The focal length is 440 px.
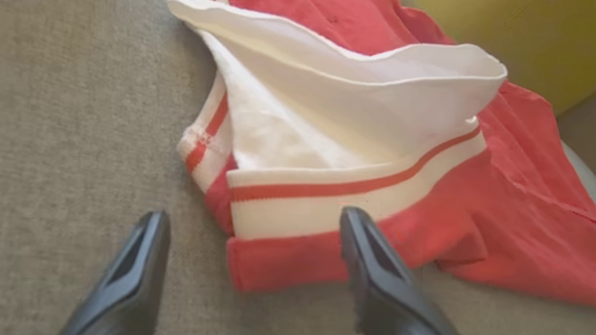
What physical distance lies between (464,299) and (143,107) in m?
0.153

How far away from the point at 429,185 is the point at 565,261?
146 millimetres

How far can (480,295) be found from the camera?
0.664ft

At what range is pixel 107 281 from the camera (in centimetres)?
7.8

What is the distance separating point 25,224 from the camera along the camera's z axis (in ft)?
0.293

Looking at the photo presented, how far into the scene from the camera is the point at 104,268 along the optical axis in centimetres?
9.6

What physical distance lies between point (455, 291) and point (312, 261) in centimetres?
9.7

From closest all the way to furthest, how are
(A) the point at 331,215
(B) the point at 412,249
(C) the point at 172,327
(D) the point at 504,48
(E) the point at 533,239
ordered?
1. (C) the point at 172,327
2. (A) the point at 331,215
3. (B) the point at 412,249
4. (E) the point at 533,239
5. (D) the point at 504,48

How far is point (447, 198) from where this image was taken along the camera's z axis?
178mm

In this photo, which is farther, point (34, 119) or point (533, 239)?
point (533, 239)

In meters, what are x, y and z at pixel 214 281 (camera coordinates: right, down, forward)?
(-0.022, 0.030, 0.114)

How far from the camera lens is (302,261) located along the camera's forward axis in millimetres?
120

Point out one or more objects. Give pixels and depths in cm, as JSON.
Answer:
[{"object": "striped cuff", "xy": [341, 192], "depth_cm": 13.1}]

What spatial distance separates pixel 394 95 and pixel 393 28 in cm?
15.3

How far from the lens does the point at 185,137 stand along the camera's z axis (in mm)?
128

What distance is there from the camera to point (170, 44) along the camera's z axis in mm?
155

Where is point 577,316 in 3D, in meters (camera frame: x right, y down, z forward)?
(0.163, 0.088, 0.264)

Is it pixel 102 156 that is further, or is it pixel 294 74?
pixel 294 74
